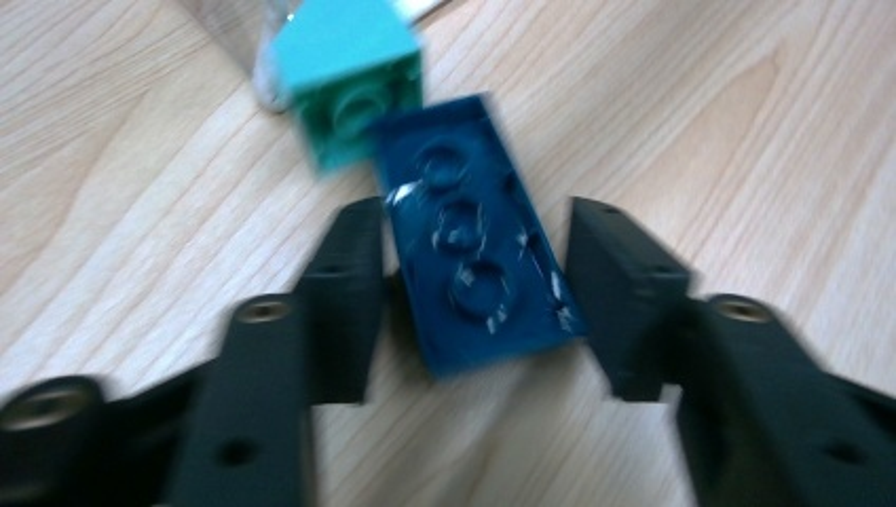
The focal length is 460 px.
vertically in the picture, does the dark blue brick located at <476, 263> go down or up to reach the teal brick located at <351, 89>?
Up
Hey, can you tell me if the dark blue brick located at <476, 263> is narrower than 68 mm?
Yes
